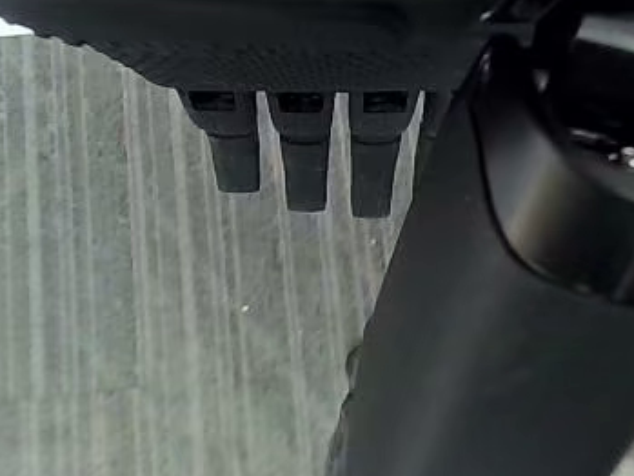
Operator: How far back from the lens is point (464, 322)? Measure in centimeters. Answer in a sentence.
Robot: It's about 7.0 cm away.
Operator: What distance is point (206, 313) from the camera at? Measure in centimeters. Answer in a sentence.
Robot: The depth is 60.4 cm.
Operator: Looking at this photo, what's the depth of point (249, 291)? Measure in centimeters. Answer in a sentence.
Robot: That's 61.1 cm.
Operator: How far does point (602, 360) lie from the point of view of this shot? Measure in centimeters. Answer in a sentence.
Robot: I'd say 6.6 cm.
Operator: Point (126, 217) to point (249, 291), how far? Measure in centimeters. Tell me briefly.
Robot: Just about 15.4 cm.
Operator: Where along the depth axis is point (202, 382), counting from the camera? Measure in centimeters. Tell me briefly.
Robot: About 60.2 cm.
